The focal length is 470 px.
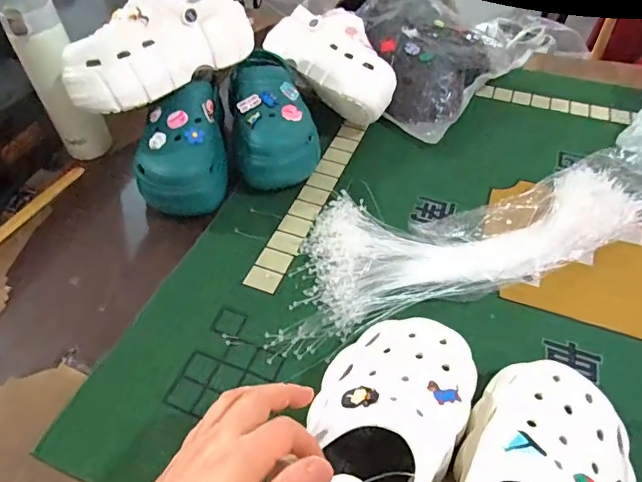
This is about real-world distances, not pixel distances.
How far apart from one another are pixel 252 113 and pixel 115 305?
288 millimetres

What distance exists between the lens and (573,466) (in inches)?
13.05

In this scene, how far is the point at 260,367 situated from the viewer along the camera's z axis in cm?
46.5

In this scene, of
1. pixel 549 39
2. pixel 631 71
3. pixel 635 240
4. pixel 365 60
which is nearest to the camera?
pixel 635 240

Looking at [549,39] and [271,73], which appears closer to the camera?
[271,73]

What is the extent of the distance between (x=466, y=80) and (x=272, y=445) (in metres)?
0.655

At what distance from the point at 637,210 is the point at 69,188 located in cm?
74.1

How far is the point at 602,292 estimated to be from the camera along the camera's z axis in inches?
20.80

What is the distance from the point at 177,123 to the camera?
58.3cm

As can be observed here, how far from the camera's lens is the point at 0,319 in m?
0.501

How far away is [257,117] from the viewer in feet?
1.981

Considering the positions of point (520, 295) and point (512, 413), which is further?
point (520, 295)

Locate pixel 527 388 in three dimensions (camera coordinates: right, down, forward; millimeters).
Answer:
(166, 118, 381)

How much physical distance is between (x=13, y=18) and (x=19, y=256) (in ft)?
0.887

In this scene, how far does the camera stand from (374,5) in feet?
2.487

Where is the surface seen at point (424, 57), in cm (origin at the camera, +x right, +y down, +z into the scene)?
(15.8, -28.0, 72.0)

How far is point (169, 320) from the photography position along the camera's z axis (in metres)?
0.495

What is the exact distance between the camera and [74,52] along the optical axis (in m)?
0.519

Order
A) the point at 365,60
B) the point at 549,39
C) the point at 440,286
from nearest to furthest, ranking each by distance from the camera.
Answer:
the point at 440,286
the point at 365,60
the point at 549,39

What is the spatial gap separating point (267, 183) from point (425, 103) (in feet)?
0.940

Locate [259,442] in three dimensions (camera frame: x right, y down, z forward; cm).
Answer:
(-3.6, 11.7, 27.3)

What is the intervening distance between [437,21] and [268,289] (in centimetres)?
55.1

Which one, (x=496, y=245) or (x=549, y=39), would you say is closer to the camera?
(x=496, y=245)
